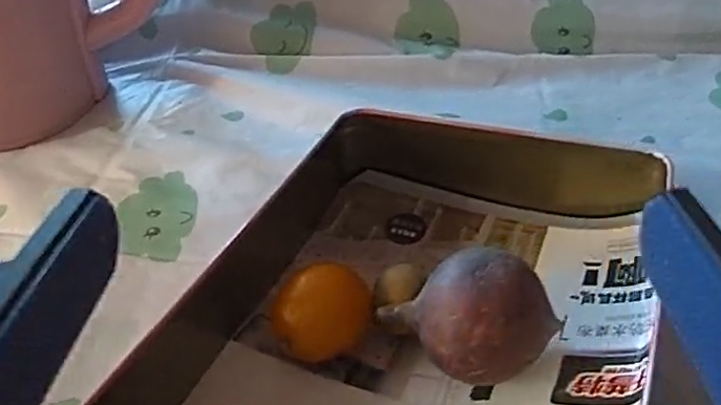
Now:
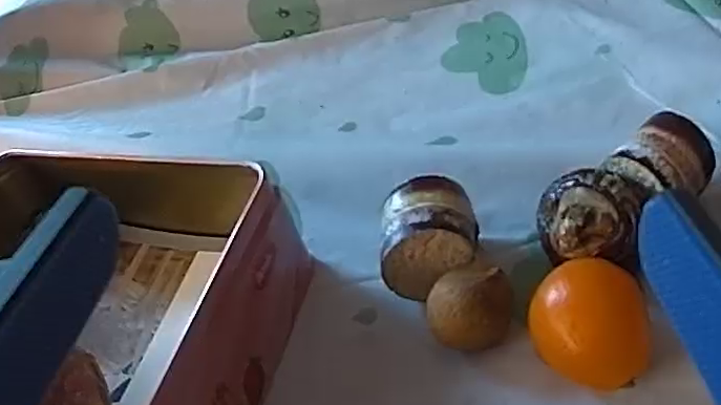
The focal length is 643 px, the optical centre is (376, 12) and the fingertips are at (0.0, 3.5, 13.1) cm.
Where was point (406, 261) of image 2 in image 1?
out of view
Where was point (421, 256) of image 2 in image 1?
out of view
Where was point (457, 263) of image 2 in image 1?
out of view
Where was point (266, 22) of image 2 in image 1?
[546, 36]
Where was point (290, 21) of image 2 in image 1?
[567, 40]
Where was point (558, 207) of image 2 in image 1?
out of view
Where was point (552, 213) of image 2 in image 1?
out of view
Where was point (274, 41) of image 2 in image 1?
[556, 55]
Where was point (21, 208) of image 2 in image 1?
[349, 162]
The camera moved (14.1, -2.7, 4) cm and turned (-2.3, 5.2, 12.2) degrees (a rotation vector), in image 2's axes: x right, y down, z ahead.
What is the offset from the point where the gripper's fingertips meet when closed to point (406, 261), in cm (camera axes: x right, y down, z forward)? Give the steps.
Match in image 1: out of view, so can't triangulate
Depth by eye ≈ 19.2 cm
Right of the camera ≈ 0.9 cm
Down from the camera ≈ 7.9 cm
From the fingertips = (right, down, depth) − fingertips = (0.9, 7.9, 19.2) − (0.0, 3.5, 13.1) = (0.9, 4.4, 6.1) cm
Would closing now pinch that exact spot? no
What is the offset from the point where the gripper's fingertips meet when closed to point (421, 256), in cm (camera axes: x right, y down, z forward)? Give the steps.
Match in image 1: out of view, so can't triangulate
Depth by eye ≈ 19.2 cm
Right of the camera ≈ 1.4 cm
Down from the camera ≈ 7.7 cm
From the fingertips = (right, down, depth) − fingertips = (1.4, 7.7, 19.2) − (0.0, 3.5, 13.1) = (1.4, 4.2, 6.1) cm
Would closing now pinch that exact spot? no
